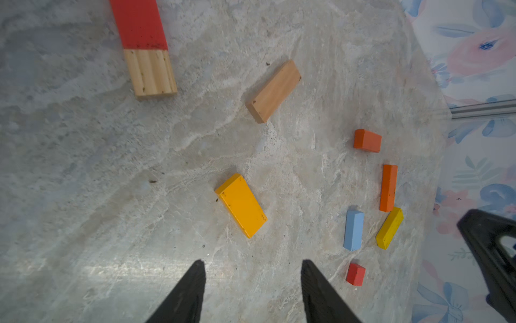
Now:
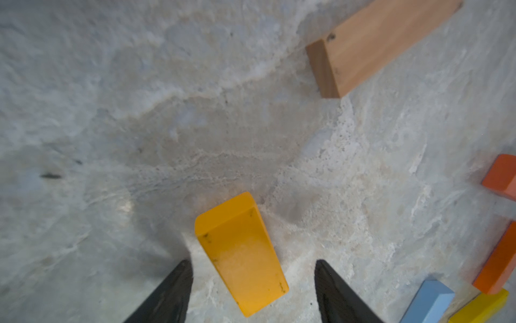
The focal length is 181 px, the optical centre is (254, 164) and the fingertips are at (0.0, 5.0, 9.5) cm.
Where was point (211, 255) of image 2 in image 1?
[227, 203]
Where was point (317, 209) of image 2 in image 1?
[271, 176]
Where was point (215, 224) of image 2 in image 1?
[226, 187]
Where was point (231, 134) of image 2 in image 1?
[223, 148]
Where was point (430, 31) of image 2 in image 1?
[292, 89]
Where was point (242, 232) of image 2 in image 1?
[239, 189]
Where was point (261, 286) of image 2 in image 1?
[253, 217]
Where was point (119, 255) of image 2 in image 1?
[182, 218]
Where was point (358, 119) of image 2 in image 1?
[277, 129]
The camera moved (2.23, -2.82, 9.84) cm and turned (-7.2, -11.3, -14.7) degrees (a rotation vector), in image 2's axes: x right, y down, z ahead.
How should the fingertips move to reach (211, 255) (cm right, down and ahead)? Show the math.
In image 1: (227, 203)
Lens distortion: small
With the camera's turn undone = (227, 203) rotated by (7.2, 11.3, 14.7) degrees = (257, 176)
Parallax in y = 176 - 255 = -79 px
Pixels from centre = 176 - 164 = 12 px
Depth = (focal length * move down - pixels from centre * move ahead) / parallax = (181 * (-2.82) - 12 * 9.84) / (-79) = (-510.42 - 118.08) / (-79) = -628.5 / (-79) = 8.0 cm
Right of the camera: about -1.9 cm
Down from the camera: about 3.7 cm
From the fingertips = (right, down, depth) - fingertips = (-1.9, 3.7, 8.0) - (0.0, 5.0, 9.5) = (-1.9, -1.3, -1.5) cm
Would the fingertips close on that exact spot? no
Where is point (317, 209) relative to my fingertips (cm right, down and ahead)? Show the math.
In image 1: (271, 176)
Lens distortion: small
With the camera's turn undone = (271, 176) rotated by (7.2, 11.3, 14.7) degrees = (307, 162)
Parallax in y = 162 - 209 = -47 px
Pixels from centre = 162 - 164 = -2 px
Depth = (focal length * move down - pixels from centre * move ahead) / parallax = (181 * (-2.82) - (-2) * 9.84) / (-47) = (-510.42 - (-19.68)) / (-47) = -490.74 / (-47) = 10.4 cm
Right of the camera: about 3.6 cm
Down from the camera: about 2.4 cm
From the fingertips = (right, down, depth) - fingertips = (3.6, 2.4, 10.4) - (0.0, 5.0, 9.5) = (3.6, -2.6, 0.9) cm
Would the fingertips close on that exact spot? no
